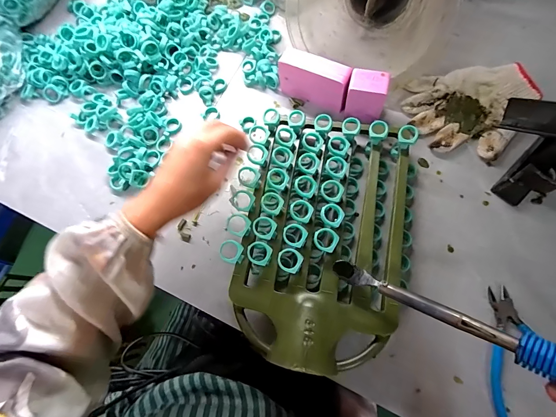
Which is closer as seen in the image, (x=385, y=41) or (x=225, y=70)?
(x=385, y=41)

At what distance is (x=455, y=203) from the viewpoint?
0.433m

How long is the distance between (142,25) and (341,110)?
0.370 meters

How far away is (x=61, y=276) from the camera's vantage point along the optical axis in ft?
0.919

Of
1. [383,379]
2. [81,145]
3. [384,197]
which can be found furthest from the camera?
[81,145]

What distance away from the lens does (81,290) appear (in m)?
0.283

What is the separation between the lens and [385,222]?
0.423 m

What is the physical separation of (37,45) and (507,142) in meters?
0.825

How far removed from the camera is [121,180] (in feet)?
1.545

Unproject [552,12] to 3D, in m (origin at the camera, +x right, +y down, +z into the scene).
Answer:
(0.501, -0.359, 0.557)

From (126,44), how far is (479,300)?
0.669 meters

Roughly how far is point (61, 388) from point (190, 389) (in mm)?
162

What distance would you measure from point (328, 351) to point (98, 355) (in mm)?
243

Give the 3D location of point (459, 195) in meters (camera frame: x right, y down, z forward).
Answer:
(0.260, -0.018, 0.437)

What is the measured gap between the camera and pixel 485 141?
1.479ft

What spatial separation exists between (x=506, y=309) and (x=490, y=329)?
16.7 cm

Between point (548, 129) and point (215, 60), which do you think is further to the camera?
point (215, 60)

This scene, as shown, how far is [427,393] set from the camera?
0.361 m

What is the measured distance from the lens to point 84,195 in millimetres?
490

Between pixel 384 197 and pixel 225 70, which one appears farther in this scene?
pixel 225 70

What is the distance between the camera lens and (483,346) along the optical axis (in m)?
0.368

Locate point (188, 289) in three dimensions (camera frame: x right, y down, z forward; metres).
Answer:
(-0.126, 0.114, 0.426)

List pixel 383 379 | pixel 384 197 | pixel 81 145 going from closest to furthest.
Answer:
1. pixel 383 379
2. pixel 384 197
3. pixel 81 145
